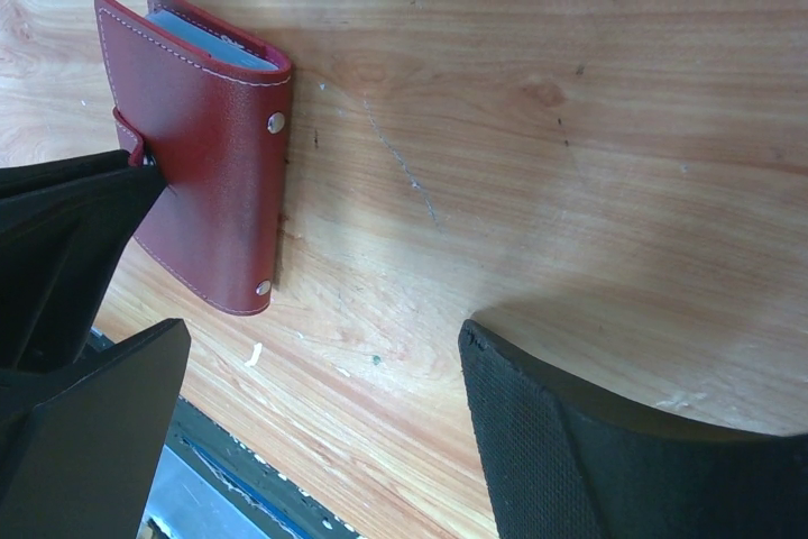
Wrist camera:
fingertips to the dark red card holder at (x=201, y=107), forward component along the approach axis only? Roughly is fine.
2 in.
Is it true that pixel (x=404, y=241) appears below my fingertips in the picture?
No.
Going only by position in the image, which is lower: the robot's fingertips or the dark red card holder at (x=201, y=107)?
The robot's fingertips.
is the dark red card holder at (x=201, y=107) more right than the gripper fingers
no
